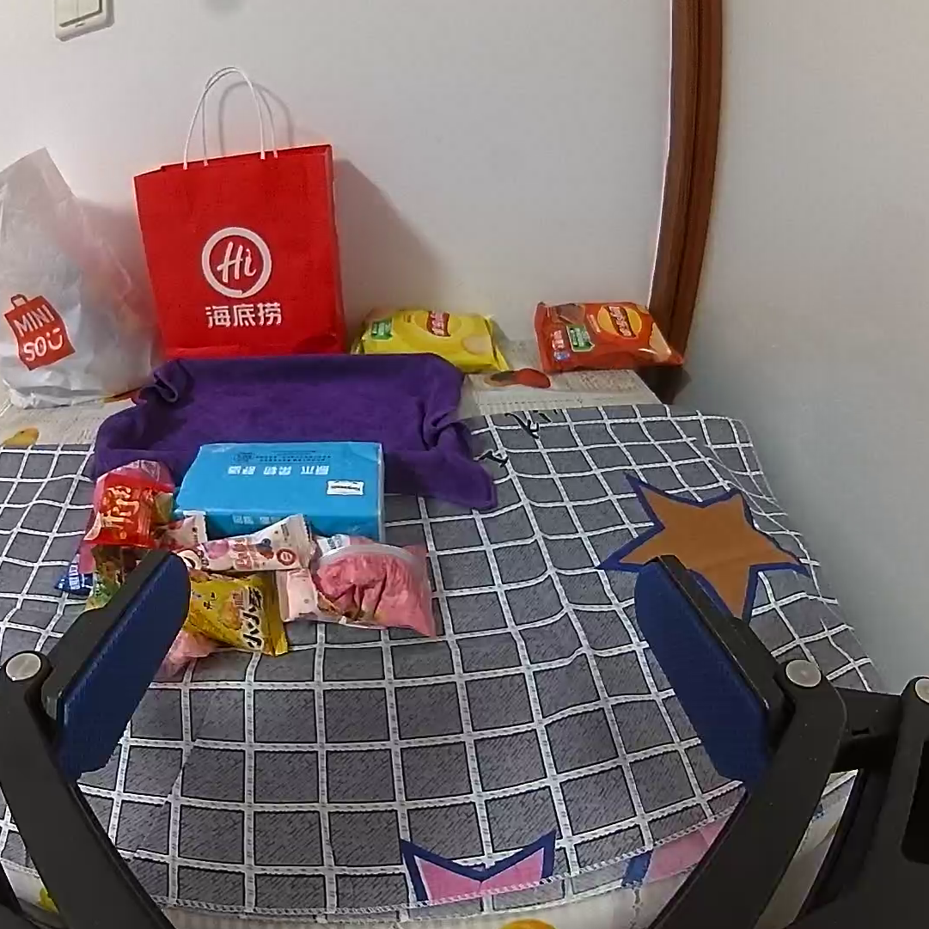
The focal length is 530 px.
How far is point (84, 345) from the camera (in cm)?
55.2
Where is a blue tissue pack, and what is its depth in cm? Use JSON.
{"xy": [246, 488], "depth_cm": 37.0}
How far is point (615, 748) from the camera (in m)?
0.236
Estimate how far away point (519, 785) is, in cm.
23.0
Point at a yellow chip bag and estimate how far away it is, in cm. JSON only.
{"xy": [461, 337], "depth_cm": 65.4}
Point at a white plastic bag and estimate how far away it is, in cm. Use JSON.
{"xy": [55, 314], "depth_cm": 52.5}
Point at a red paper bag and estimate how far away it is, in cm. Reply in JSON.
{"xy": [241, 247], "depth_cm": 55.3}
